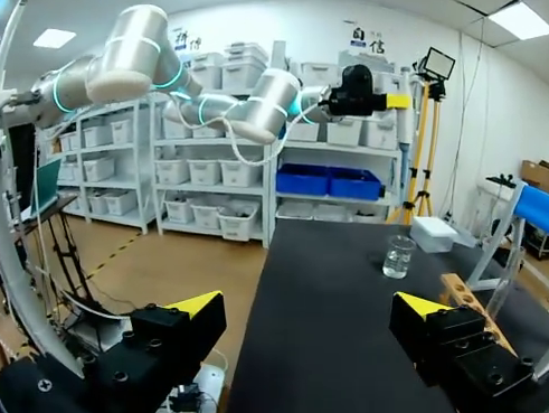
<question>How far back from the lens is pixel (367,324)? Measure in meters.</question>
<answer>Approx. 0.34 m</answer>
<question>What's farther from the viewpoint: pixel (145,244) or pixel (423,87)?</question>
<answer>Pixel (145,244)</answer>
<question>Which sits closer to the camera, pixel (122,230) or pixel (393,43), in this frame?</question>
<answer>Pixel (393,43)</answer>
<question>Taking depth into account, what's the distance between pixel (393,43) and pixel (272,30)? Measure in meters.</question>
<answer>Approx. 1.28 m</answer>
